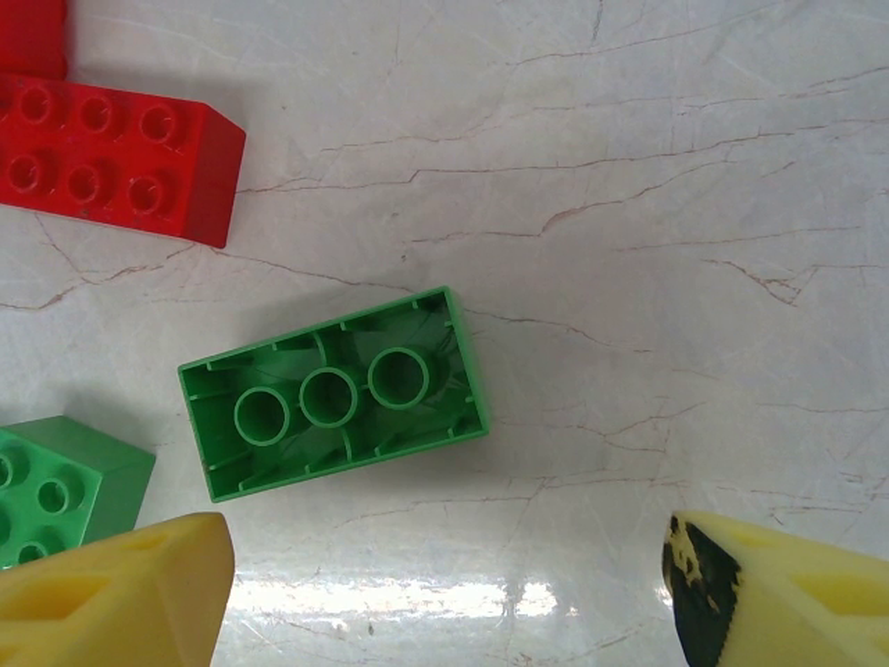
If the aim is to nudge the upturned green brick located at (x=334, y=392) so it ends up nearer the red brick located at (x=118, y=153), should the gripper contact the upturned green brick located at (x=334, y=392) on its right or left side from the camera's perspective? Return JSON. -> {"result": "right"}
To bring the upturned green brick located at (x=334, y=392) into the middle of the view after focusing on the red brick located at (x=118, y=153), should I tell the operator to pan right or left? Return JSON. -> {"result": "right"}
Cropping in from just one edge, from which edge, bottom or top, would the red brick located at (x=118, y=153) survive longer than the upturned green brick located at (x=334, y=392)? Return JSON. -> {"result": "bottom"}
